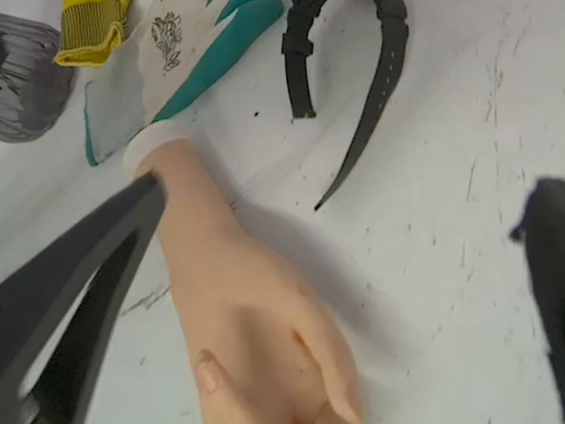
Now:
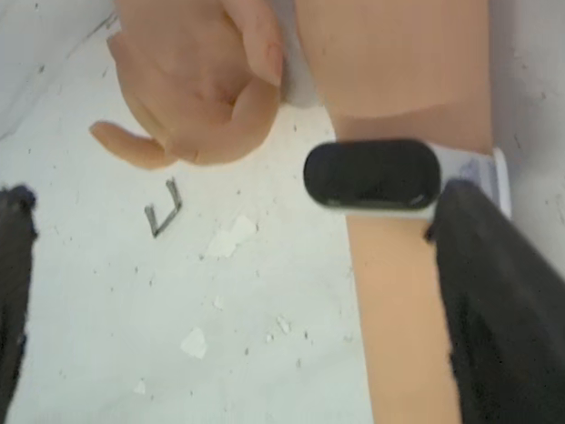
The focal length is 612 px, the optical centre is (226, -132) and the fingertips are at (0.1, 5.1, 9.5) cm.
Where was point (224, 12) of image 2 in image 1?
[298, 337]
